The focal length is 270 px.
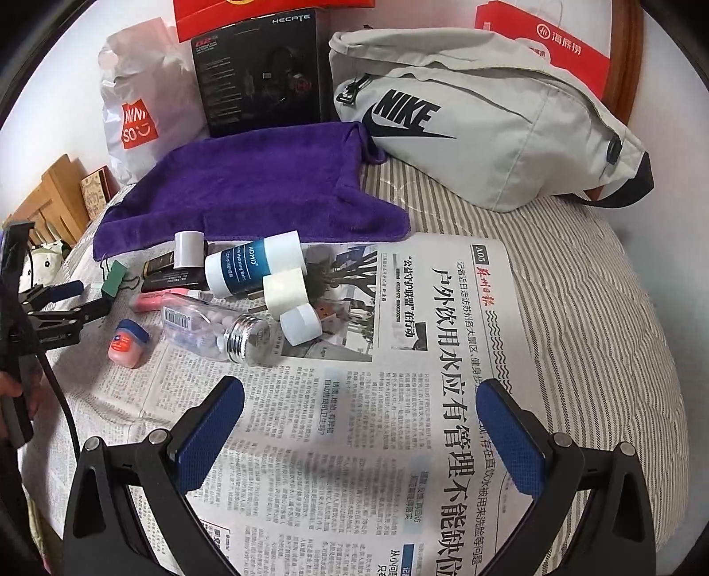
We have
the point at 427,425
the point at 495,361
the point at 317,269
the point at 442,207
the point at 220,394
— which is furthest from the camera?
the point at 442,207

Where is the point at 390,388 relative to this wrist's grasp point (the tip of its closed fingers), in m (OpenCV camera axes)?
(0.017, 0.016, 0.029)

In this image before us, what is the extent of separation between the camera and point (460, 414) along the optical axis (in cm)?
14.7

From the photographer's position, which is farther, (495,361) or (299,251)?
(299,251)

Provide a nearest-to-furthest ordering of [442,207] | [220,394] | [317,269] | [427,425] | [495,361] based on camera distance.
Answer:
[220,394] < [427,425] < [495,361] < [317,269] < [442,207]

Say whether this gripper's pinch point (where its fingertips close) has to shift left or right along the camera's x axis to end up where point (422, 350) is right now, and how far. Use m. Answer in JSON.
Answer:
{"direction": "right", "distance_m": 0.040}

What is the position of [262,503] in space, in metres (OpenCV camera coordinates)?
(-0.055, 0.113, 0.114)

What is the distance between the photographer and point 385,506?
116 mm

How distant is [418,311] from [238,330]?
0.399 ft

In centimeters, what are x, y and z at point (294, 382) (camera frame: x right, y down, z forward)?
(-4.1, 5.0, 16.2)

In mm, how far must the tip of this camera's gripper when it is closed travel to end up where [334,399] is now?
37

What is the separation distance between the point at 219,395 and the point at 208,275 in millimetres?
118

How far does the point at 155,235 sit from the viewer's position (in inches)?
9.17

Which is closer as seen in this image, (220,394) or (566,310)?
(220,394)

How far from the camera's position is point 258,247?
0.183m

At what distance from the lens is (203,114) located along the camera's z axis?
339mm

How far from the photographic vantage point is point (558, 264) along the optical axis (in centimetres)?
22.4

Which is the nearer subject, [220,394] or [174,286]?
[220,394]

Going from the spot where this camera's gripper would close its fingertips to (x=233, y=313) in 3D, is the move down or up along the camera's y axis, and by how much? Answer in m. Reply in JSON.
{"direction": "up", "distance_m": 0.029}

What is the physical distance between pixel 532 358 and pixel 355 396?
0.130 m

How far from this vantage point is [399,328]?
0.184 meters

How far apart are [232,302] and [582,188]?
1.240ft

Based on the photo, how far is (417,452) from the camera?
0.134 metres

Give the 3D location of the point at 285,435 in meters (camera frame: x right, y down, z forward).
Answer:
(-0.043, 0.077, 0.140)

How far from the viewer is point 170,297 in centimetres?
15.7

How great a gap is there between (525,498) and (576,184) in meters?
0.303

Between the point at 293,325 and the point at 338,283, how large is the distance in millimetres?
56
